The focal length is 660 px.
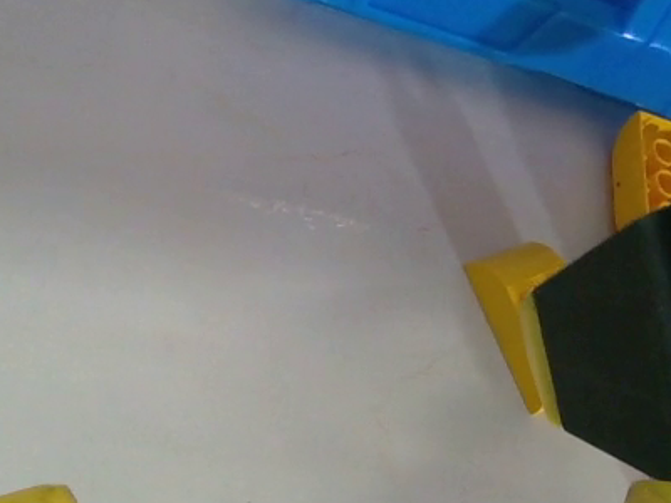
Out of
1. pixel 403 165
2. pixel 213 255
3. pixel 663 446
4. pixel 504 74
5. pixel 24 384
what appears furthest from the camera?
pixel 504 74

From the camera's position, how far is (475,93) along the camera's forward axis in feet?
0.97

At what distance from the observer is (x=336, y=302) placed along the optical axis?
0.24 m

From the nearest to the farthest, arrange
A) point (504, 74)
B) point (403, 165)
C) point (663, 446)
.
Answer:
point (663, 446) → point (403, 165) → point (504, 74)

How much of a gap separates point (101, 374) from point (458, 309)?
5.21 inches

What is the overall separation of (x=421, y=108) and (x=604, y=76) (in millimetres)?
79

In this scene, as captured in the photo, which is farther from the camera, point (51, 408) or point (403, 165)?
point (403, 165)

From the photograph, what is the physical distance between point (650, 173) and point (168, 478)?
240 millimetres

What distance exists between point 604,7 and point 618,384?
17.1cm

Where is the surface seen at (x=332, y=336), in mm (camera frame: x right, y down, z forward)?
(-1, 30, 235)

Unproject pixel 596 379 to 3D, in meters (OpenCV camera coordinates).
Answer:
(0.060, 0.030, 0.150)

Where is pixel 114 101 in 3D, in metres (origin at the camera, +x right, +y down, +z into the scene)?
(-0.079, -0.054, 0.238)

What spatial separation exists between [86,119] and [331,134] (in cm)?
9.1

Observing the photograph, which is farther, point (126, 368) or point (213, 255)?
point (213, 255)

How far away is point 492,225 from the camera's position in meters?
0.28

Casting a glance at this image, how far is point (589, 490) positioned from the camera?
0.816ft

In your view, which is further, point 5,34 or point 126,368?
point 5,34

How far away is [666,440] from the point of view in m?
0.14

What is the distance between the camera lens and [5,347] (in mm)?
198

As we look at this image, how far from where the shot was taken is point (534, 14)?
0.25 m

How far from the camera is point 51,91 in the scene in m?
0.23

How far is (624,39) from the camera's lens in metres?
0.26
